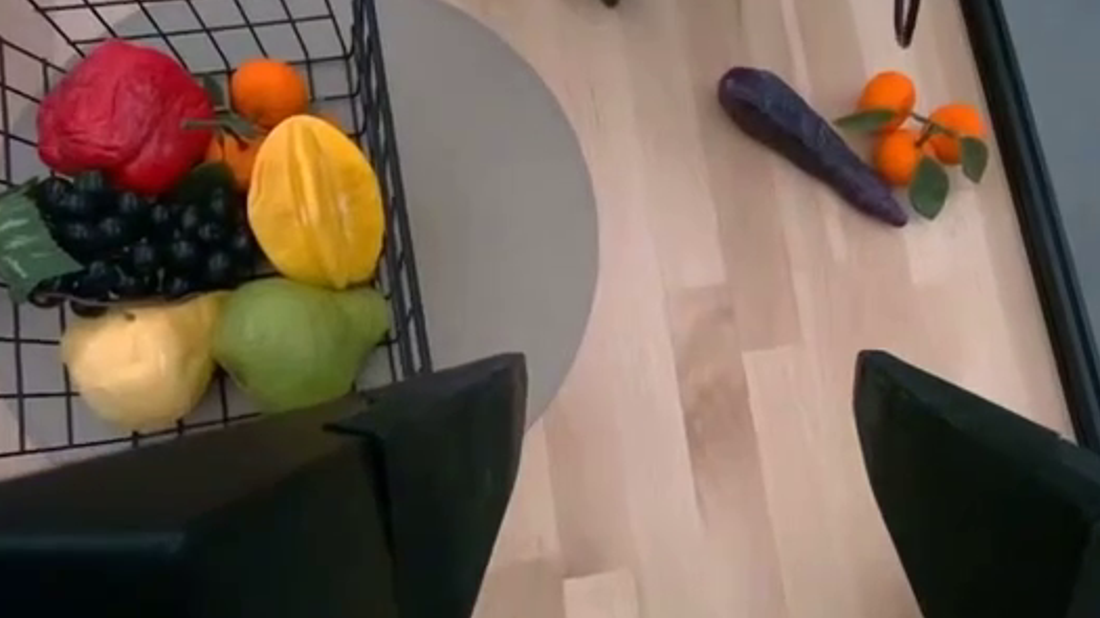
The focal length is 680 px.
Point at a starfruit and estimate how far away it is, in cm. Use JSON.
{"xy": [317, 200], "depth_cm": 37.3}
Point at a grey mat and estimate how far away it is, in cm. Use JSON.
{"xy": [506, 168], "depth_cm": 46.8}
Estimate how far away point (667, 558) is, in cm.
43.0
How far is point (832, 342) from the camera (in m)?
0.48
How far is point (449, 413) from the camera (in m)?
0.08
